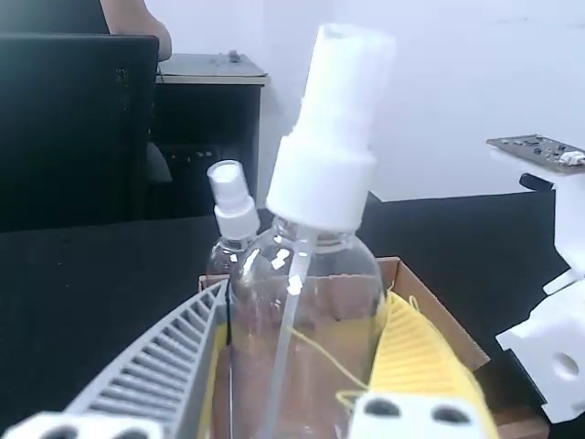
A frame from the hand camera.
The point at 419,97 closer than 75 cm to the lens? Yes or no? No.
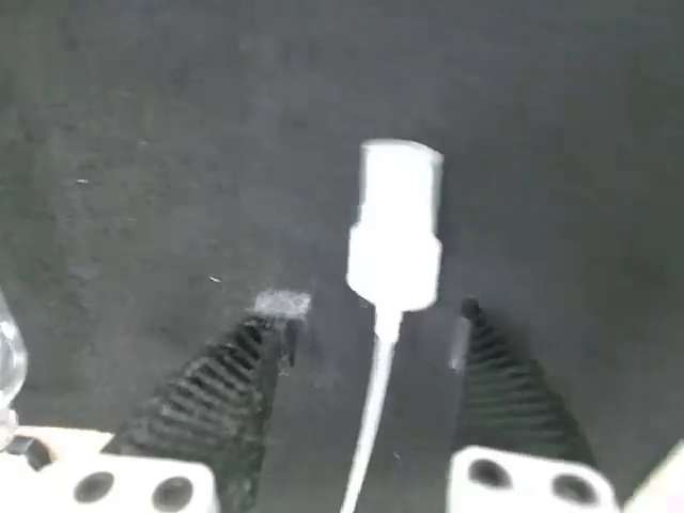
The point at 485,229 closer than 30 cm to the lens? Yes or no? Yes.
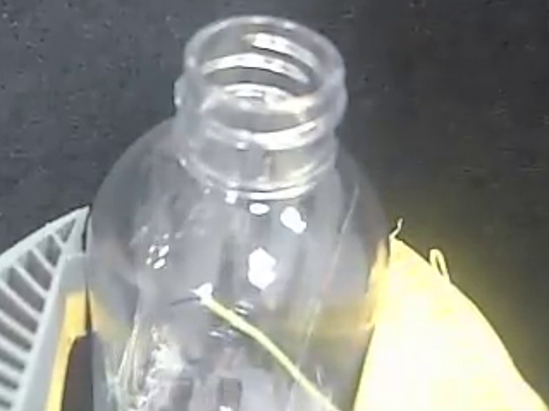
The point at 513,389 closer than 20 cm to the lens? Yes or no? Yes.
